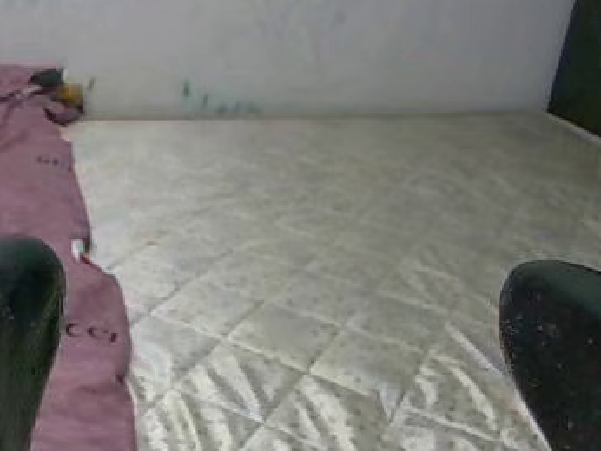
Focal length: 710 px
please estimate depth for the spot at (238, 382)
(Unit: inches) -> 27 inches
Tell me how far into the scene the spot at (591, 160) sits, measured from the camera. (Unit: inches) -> 56 inches
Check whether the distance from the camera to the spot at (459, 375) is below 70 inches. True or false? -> True
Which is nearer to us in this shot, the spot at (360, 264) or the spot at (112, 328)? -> The spot at (112, 328)
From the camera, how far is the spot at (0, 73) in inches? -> 47 inches
